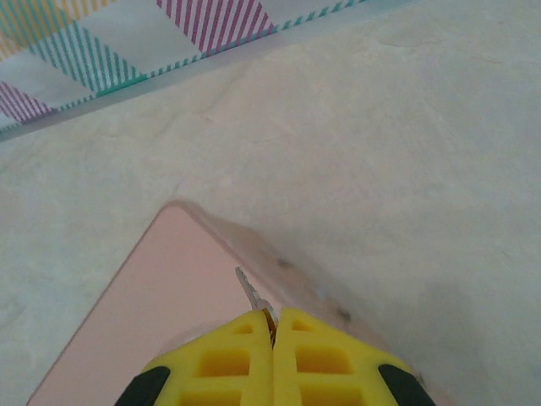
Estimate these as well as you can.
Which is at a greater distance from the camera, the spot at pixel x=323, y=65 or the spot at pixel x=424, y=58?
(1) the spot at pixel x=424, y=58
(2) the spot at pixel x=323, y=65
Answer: 2
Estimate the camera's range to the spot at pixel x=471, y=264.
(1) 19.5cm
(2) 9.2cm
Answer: 1
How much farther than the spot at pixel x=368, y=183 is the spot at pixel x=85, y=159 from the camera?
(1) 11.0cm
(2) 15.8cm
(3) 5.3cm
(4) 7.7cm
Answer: 2
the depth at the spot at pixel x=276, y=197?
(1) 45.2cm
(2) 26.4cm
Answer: 2
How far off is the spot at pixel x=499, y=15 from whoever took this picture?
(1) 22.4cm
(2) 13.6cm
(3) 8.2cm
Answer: 1
